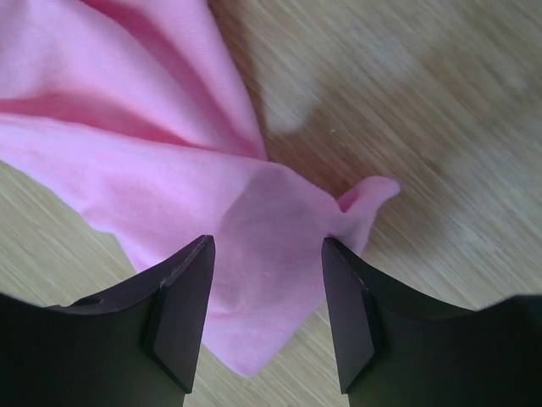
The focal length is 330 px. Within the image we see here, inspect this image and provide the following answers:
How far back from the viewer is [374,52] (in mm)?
120

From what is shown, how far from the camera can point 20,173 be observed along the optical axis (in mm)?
233

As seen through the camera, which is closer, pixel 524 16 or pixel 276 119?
pixel 524 16

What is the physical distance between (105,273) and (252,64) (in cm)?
19.2

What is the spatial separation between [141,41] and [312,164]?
8.8cm

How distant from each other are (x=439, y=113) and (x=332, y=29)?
50mm

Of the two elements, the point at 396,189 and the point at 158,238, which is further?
the point at 158,238

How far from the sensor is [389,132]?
5.11 inches

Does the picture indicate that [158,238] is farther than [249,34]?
Yes

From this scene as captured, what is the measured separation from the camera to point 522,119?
112 millimetres

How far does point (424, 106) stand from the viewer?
4.78 inches

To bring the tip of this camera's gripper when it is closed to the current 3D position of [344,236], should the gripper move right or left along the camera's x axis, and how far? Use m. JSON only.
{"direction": "right", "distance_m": 0.033}

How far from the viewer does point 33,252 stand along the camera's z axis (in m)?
0.272

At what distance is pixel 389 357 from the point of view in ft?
0.214

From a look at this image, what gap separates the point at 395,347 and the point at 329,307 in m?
0.069

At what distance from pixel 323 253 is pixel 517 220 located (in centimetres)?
7.6

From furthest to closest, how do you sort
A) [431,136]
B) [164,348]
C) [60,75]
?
[60,75], [431,136], [164,348]

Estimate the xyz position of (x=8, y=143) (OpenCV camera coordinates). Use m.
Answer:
(-0.128, -0.029, 0.159)

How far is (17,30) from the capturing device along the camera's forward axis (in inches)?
5.66

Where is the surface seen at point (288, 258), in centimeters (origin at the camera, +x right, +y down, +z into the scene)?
(0.7, 2.5, 15.3)

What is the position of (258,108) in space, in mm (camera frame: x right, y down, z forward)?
(-6, -42, 146)

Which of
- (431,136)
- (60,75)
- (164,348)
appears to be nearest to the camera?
(164,348)

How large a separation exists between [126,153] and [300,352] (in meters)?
0.150

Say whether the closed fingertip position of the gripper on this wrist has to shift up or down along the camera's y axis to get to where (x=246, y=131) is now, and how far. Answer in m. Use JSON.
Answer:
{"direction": "up", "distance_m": 0.049}

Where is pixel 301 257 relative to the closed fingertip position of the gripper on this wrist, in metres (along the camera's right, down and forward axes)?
(0.016, 0.007, 0.001)

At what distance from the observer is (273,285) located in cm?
16.0

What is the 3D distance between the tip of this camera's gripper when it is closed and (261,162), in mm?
37
